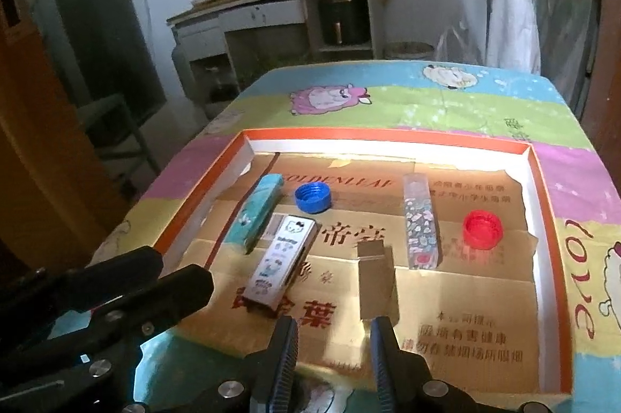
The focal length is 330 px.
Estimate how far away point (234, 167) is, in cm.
33.0
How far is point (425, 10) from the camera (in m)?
1.515
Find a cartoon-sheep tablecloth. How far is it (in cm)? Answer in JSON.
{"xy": [611, 302], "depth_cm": 17.9}
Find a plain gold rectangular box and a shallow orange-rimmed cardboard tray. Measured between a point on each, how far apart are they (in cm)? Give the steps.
Plain gold rectangular box: pixel (376, 281), depth ≈ 20.4 cm
Shallow orange-rimmed cardboard tray: pixel (549, 249), depth ≈ 19.6 cm
Difference across the image ≈ 12.4 cm
Depth difference = 20.4 - 19.6 = 0.8 cm
Straight-line distance = √(difference across the image² + depth difference²) = √(12.4² + 0.8²) = 12.4 cm
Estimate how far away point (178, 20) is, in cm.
142.6
